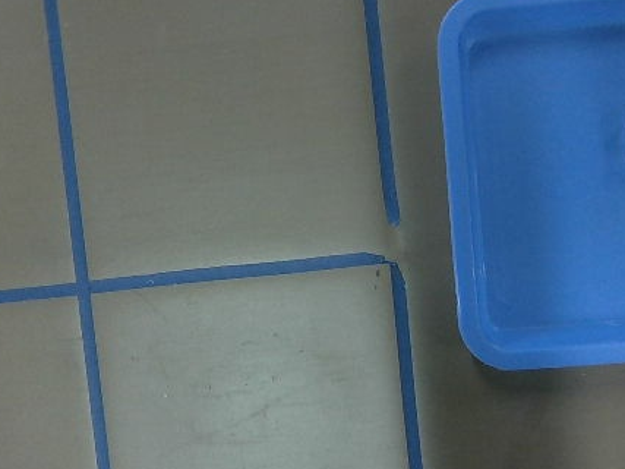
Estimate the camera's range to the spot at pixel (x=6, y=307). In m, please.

0.539m

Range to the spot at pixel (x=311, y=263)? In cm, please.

51.2cm

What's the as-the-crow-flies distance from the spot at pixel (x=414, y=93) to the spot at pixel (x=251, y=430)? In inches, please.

11.1in

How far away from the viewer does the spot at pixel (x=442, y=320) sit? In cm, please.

50.2cm

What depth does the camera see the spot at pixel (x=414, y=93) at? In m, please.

0.501m

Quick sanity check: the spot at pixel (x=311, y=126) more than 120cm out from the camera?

No

